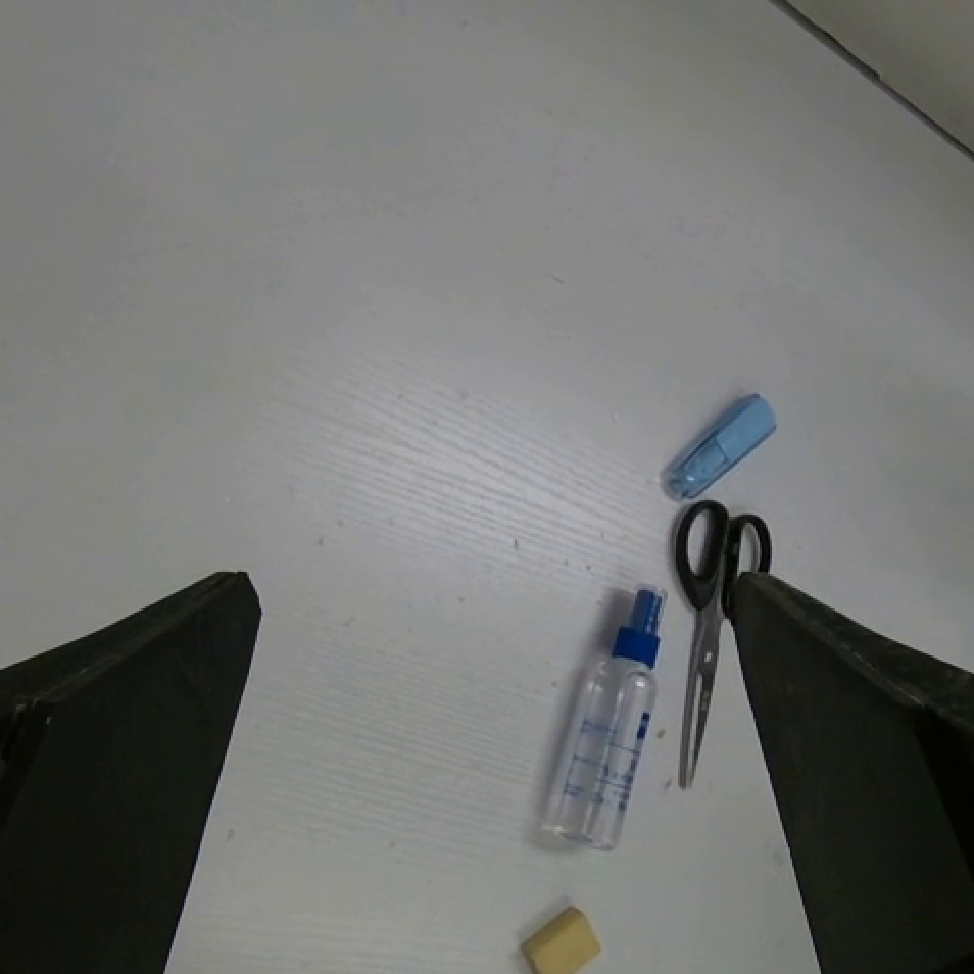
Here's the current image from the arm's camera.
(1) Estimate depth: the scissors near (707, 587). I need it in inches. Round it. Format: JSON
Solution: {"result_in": 17}
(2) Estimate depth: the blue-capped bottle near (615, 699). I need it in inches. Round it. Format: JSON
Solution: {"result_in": 15}
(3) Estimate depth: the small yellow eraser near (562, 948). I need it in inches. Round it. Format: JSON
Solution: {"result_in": 15}
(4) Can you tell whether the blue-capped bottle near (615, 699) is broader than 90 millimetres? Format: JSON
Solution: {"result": false}
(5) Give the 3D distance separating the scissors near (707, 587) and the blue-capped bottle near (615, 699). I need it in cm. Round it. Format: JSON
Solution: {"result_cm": 9}
